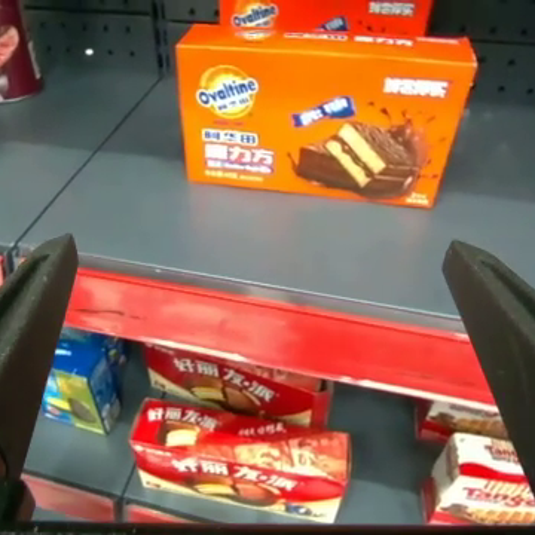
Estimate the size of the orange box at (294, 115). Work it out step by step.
Physical size ≈ 17.9 cm
Opposite edges: (180, 109), (457, 124)
Size in the image = sqrt((457 - 180)^2 + (124 - 109)^2) = 277 px
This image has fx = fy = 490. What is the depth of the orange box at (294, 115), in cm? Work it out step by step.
Distance = focal length * physical size / size in the image = 490 * 17.9 / 277 = 31.7 cm
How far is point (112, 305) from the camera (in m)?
0.302
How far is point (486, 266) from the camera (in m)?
0.110
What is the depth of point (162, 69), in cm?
52.0
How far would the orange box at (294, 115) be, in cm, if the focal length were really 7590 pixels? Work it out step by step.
Distance = focal length * physical size / size in the image = 7590 * 17.9 / 277 = 490.5 cm
